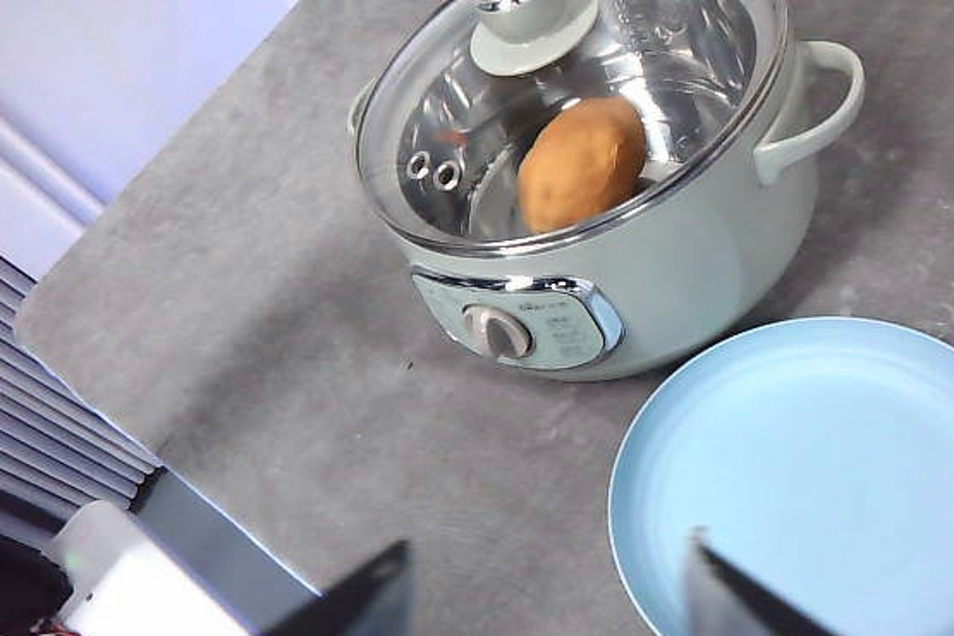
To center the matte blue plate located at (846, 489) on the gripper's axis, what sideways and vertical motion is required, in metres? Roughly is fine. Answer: Right by 0.15 meters, then down by 0.10 meters
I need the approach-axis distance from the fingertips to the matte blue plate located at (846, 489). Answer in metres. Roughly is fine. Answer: 0.23 meters
